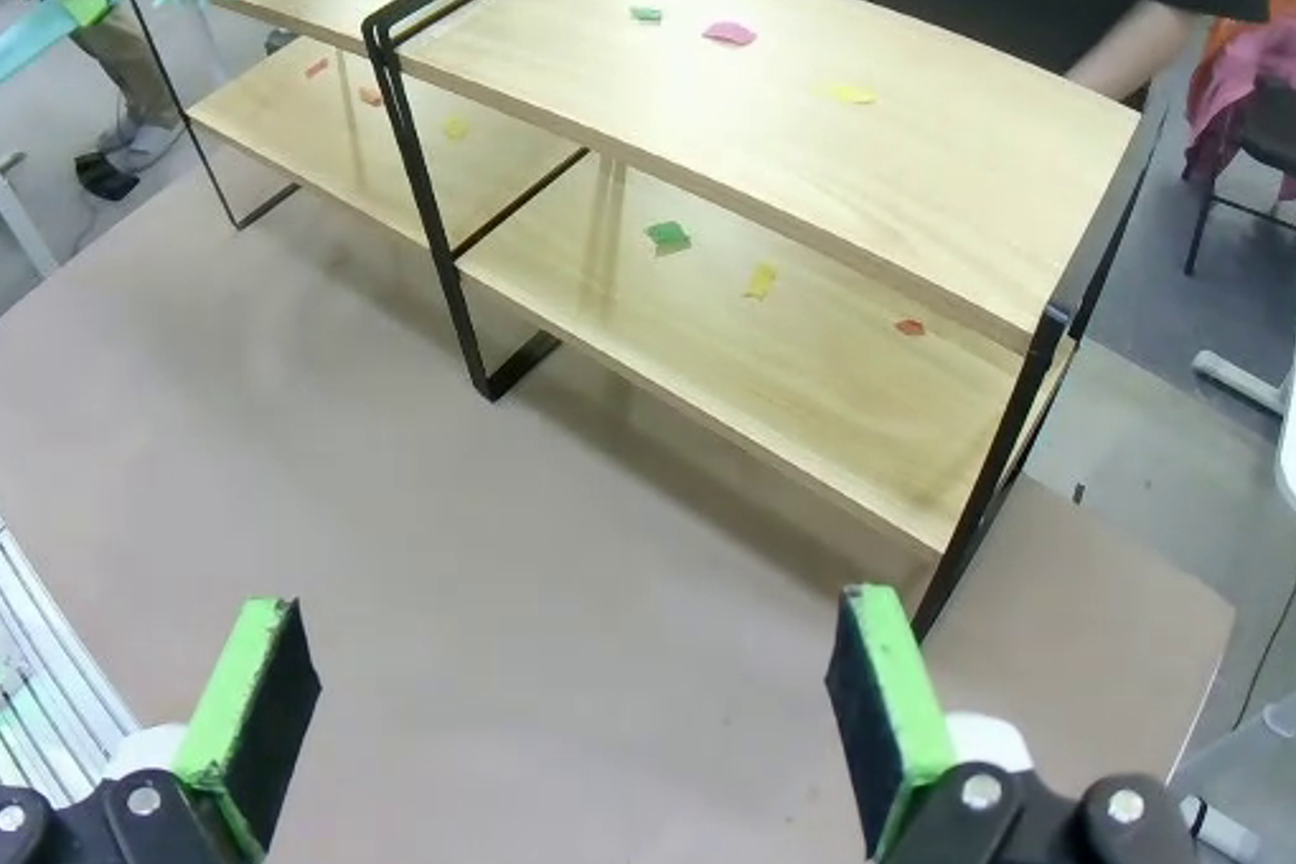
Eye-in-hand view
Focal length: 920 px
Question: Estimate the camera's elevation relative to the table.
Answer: roughly 60.9 centimeters

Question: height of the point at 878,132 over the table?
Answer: roughly 33.8 centimeters

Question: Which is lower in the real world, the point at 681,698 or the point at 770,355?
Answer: the point at 681,698

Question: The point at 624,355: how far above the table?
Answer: roughly 15.8 centimeters

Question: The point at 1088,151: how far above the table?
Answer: roughly 33.8 centimeters

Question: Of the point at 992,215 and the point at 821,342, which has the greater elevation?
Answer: the point at 992,215

